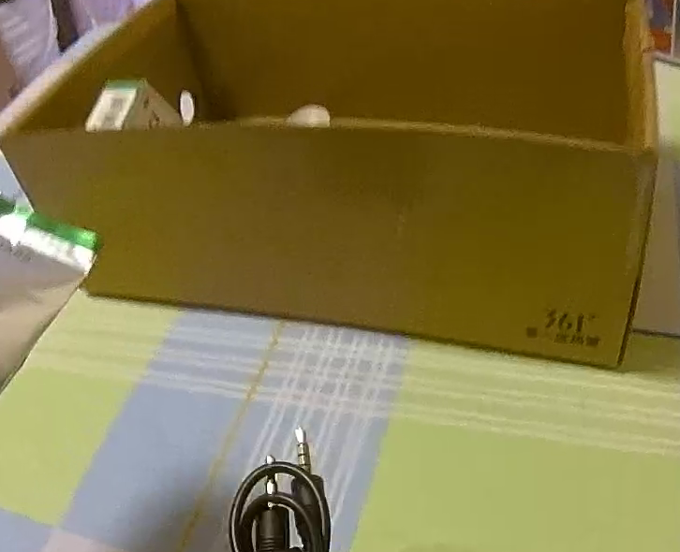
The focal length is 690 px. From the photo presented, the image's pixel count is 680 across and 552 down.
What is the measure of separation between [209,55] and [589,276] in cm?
35.0

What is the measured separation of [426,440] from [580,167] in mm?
143

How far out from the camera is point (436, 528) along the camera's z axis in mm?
283

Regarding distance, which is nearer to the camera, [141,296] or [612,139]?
[141,296]

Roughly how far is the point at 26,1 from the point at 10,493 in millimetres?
1457

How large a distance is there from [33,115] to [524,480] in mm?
327

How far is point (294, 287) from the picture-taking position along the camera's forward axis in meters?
0.37

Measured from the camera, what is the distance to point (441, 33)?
45.5cm

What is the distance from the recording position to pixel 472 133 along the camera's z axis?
26.9 cm

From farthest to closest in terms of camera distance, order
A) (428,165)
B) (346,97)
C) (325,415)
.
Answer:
(346,97)
(325,415)
(428,165)

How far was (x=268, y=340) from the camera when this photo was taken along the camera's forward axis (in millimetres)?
382

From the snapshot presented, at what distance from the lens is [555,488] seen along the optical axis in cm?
28.9

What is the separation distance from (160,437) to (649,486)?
0.783ft

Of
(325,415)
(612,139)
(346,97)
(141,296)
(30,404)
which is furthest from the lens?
(346,97)

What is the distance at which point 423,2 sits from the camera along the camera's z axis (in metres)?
0.44

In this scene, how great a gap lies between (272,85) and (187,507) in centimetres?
33.9

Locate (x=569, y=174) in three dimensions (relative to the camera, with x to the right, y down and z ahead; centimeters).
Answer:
(8.9, -4.2, 26.5)

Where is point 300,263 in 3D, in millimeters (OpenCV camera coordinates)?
(-20, -6, 352)

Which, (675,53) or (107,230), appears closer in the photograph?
(107,230)

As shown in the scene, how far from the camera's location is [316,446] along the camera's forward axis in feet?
1.06

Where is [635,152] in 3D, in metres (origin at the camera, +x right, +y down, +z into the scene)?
(0.112, -0.051, 0.249)

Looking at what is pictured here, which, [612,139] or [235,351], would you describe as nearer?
[235,351]

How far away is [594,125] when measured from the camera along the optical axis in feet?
1.52
